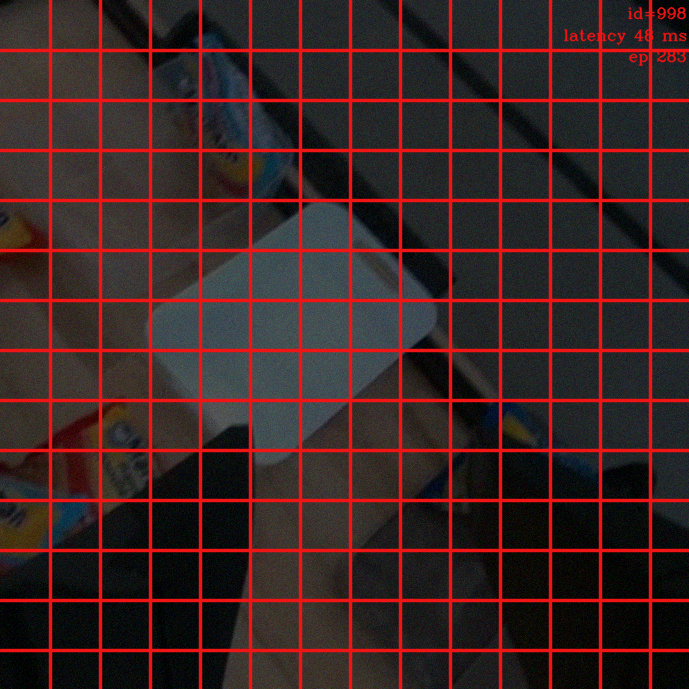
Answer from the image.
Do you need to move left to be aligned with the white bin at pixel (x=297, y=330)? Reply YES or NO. YES
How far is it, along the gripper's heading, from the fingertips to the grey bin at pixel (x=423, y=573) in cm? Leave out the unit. 29.2
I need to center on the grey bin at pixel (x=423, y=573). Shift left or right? right
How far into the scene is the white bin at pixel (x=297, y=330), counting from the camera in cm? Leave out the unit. 49.2
